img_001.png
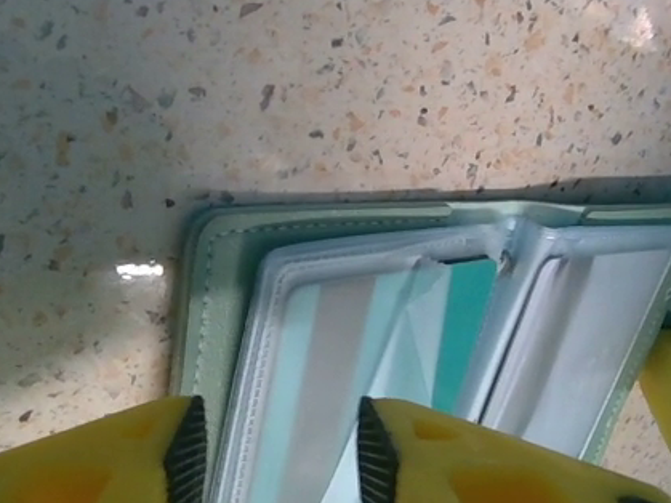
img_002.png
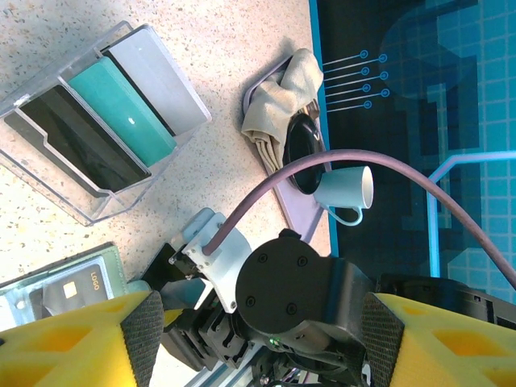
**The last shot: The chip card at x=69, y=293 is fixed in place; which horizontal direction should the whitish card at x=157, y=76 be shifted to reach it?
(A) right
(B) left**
B

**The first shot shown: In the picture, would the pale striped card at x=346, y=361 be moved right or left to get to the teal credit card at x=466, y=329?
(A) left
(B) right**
B

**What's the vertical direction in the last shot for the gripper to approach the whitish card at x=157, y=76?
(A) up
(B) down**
A

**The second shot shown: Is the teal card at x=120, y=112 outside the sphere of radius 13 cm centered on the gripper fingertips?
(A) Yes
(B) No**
A

